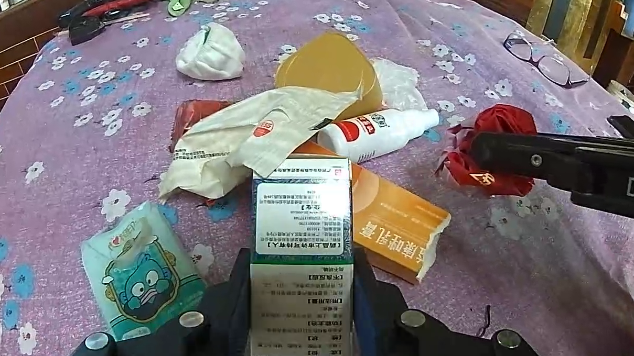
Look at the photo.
| viewer distance to the tissue pack at (137, 266) | 14.0 cm |
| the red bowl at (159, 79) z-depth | not in frame |
